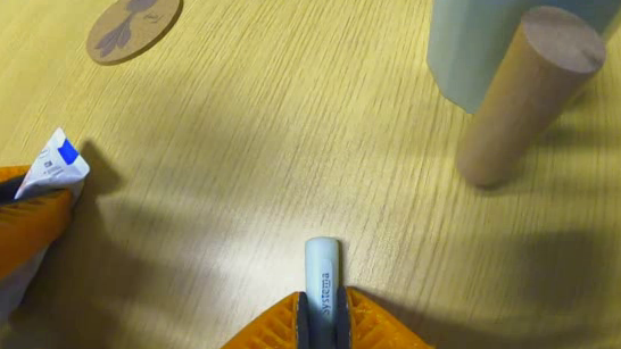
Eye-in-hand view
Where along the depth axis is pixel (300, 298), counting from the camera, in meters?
0.134m.
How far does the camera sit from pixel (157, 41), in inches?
8.3in.
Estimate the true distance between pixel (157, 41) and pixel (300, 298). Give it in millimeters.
196mm.
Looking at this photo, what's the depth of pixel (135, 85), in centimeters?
20.1cm.
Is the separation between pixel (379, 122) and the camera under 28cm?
Yep.
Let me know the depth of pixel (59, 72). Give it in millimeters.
227mm.
